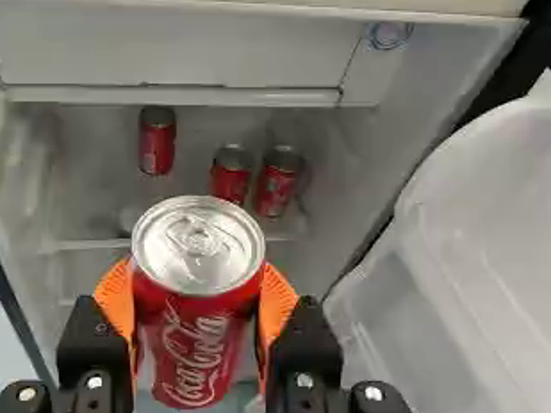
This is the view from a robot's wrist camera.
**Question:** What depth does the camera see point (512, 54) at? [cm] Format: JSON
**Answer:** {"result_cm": 35.1}

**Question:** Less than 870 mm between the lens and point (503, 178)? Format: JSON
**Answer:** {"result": true}

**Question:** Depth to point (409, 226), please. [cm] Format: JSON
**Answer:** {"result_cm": 37.5}

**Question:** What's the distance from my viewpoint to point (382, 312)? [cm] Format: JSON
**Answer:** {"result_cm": 43.7}

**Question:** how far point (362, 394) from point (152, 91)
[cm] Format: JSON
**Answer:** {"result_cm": 36.2}

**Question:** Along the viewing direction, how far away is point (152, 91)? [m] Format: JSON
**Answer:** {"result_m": 0.414}

